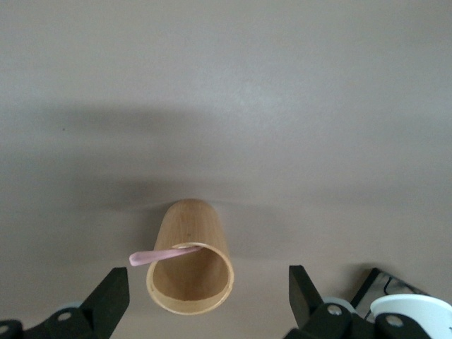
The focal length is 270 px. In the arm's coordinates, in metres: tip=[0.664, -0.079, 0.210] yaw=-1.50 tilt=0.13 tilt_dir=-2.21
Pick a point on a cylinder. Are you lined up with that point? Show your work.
Cylinder: at (189, 234)
Going straight down, the gripper lands at: (202, 184)
Error right in the picture ~ -0.015 m
Error up in the picture ~ -0.023 m
Picture right, in the arm's axes = (cos(yaw), sin(yaw)) = (cos(-1.50), sin(-1.50)) = (0.071, -0.997)
Picture up, in the arm's axes = (-sin(yaw), cos(yaw)) = (0.997, 0.071)
Move = error right * picture right + error up * picture up = -0.015 * (0.071, -0.997) + (-0.023) * (0.997, 0.071) = (-0.024, 0.013) m
Target = tip + move = (0.664, -0.079) + (-0.024, 0.013) = (0.640, -0.066) m
Distance to move = sqrt((-0.024)**2 + 0.013**2) = 0.027 m
Lined up (within 0.02 m)? 0.027 >= 0.02, so no
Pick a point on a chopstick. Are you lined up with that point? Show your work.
Chopstick: at (159, 256)
Going straight down, the gripper lands at: (202, 184)
Error right in the picture ~ -0.036 m
Error up in the picture ~ -0.014 m
Picture right, in the arm's axes = (cos(yaw), sin(yaw)) = (cos(-1.50), sin(-1.50)) = (0.071, -0.997)
Picture up, in the arm's axes = (-sin(yaw), cos(yaw)) = (0.997, 0.071)
Move = error right * picture right + error up * picture up = -0.036 * (0.071, -0.997) + (-0.014) * (0.997, 0.071) = (-0.017, 0.035) m
Target = tip + move = (0.664, -0.079) + (-0.017, 0.035) = (0.647, -0.044) m
Distance to move = sqrt((-0.017)**2 + 0.035**2) = 0.039 m
Lined up (within 0.02 m)? 0.039 >= 0.02, so no
